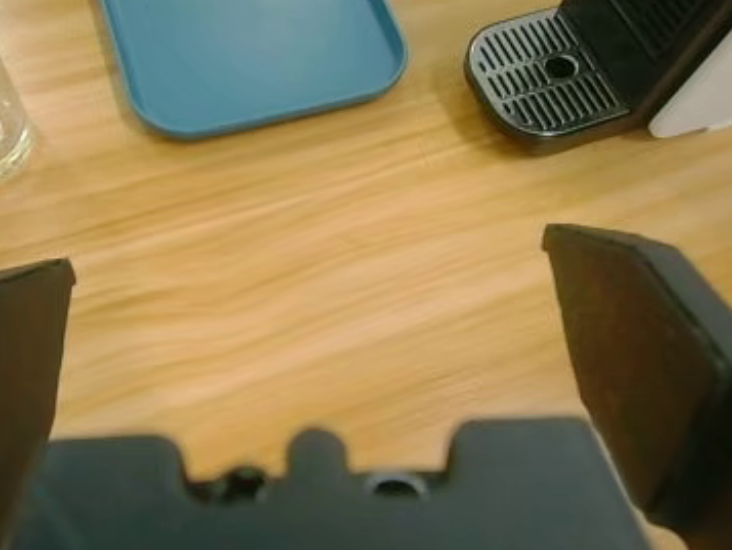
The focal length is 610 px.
how far past the point at (616,382) is the point at (398,142), depth-wise
(in centimeters)
26.8
By what amount is the point at (694,126) deeper than the point at (169,335)? (in centimeters)
9.6
How much distance separates the camera from the point at (1,243)? (in centimeters)
30.1
Depth of the point at (511,458) from the viewer? (in centimeters)
5.6
Please report the distance between the lens and the point at (119,288). (in centimeters)
30.2
